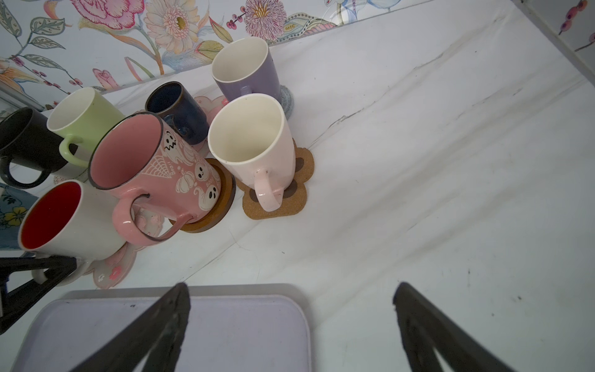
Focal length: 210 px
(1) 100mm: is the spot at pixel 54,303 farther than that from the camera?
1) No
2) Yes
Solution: 2) Yes
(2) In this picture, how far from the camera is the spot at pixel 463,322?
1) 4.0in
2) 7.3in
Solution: 2) 7.3in
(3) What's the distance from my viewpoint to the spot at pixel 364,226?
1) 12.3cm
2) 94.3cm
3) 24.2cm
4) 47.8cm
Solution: 3) 24.2cm
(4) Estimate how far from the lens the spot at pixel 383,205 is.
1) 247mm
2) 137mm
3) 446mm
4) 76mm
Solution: 1) 247mm
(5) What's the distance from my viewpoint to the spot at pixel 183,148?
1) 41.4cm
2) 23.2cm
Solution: 2) 23.2cm
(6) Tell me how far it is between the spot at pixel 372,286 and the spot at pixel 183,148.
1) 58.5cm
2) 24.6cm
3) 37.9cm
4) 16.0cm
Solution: 2) 24.6cm
